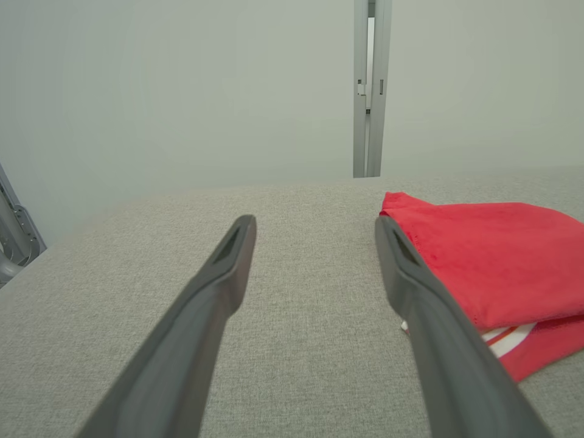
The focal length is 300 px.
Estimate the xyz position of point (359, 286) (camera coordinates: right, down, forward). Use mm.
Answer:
(64, 64, 278)

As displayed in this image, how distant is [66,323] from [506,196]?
0.541m

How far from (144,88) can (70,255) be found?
0.511 metres

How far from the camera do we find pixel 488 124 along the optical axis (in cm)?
75.4

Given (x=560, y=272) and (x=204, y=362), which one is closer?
(x=204, y=362)

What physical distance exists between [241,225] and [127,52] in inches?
31.54

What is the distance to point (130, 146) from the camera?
2.637 feet

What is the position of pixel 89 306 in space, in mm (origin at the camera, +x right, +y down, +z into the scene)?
(-197, 85, 296)

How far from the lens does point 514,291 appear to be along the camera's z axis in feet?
0.728

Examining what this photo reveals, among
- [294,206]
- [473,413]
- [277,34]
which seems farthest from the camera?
[277,34]

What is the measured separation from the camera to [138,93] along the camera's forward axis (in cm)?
73.6

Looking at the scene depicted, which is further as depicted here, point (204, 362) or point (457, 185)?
point (457, 185)

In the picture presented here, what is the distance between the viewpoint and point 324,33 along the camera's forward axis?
0.668m

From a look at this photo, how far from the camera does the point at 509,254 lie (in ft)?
0.822

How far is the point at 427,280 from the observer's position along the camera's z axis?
0.078 m

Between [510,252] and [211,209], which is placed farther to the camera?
[211,209]

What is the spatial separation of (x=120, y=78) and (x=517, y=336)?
0.888 metres

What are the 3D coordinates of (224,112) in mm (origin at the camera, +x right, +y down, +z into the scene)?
(-171, -274, 758)

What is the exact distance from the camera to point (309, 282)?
0.951ft

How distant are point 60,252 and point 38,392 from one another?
234mm

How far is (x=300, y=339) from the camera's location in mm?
240

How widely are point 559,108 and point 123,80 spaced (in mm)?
1134

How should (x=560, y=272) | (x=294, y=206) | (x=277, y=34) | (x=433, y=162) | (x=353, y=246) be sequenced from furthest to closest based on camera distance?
(x=433, y=162) → (x=277, y=34) → (x=294, y=206) → (x=353, y=246) → (x=560, y=272)
